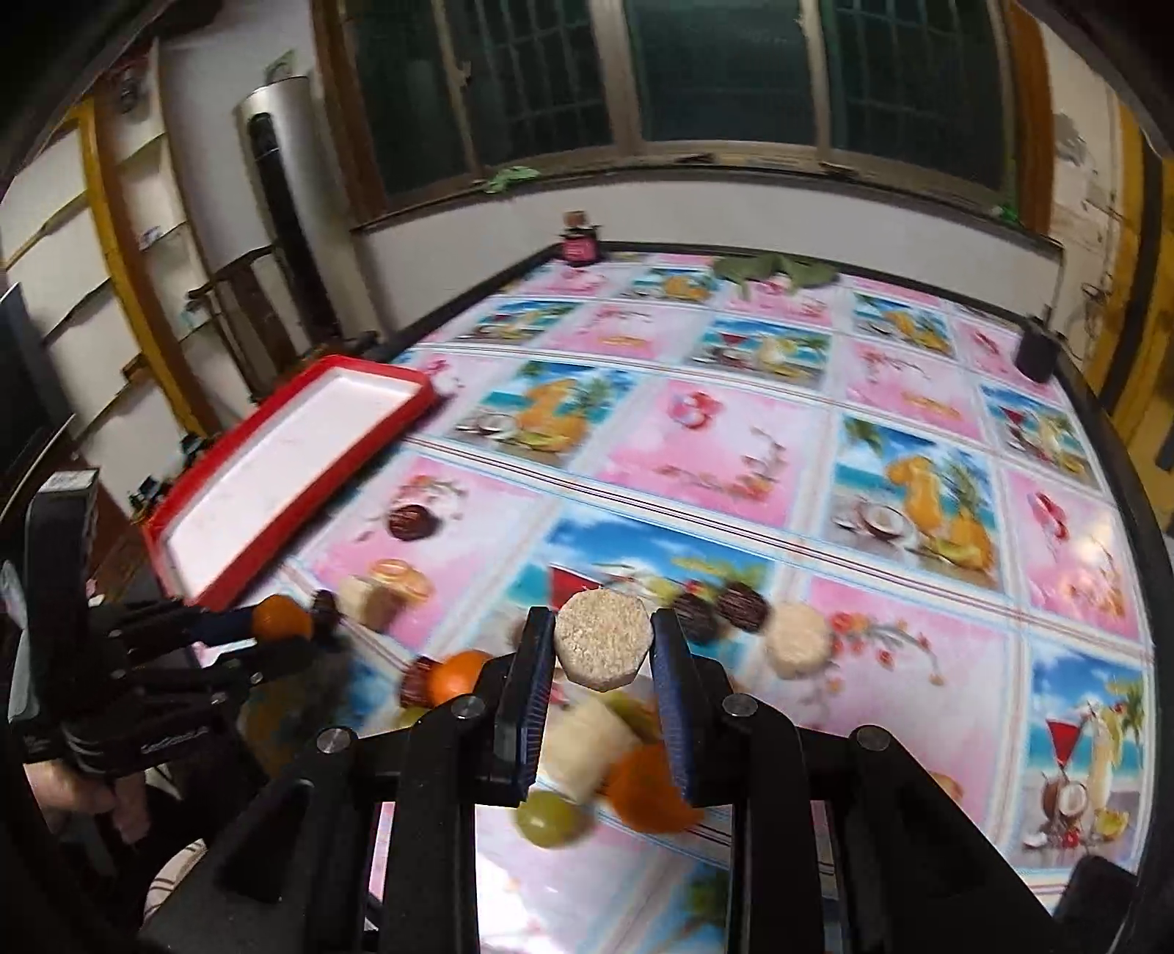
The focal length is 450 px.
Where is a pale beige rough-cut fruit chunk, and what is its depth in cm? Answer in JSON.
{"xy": [601, 627], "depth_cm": 11.2}
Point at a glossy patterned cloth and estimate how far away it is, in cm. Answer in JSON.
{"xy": [654, 428], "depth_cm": 32.0}
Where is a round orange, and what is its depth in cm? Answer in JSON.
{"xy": [642, 793], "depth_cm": 13.5}
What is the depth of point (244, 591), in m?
0.261
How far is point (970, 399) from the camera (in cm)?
30.1
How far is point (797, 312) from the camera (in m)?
0.441
